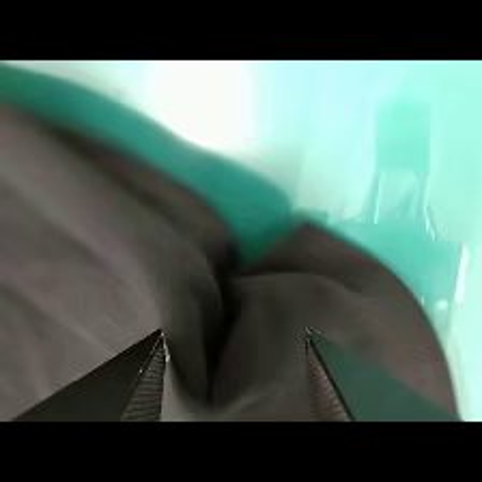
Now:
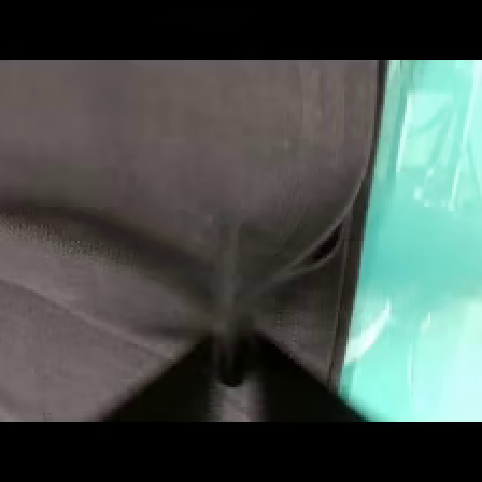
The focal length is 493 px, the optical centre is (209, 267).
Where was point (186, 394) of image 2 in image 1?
on the gripper
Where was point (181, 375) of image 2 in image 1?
on the gripper
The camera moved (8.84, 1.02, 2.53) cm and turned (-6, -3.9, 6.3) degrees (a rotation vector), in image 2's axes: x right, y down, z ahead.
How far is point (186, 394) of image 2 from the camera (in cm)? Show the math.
Same point in image 1: it moves with the camera, so can't triangulate
Estimated depth ~ 11.5 cm
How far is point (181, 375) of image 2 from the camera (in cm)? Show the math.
Same point in image 1: it moves with the camera, so can't triangulate
Estimated depth ~ 12.6 cm
